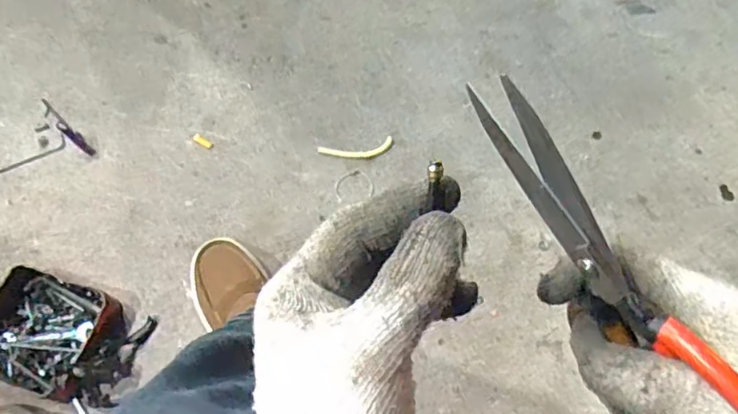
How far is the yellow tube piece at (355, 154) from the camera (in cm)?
94.0
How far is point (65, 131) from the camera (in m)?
0.94
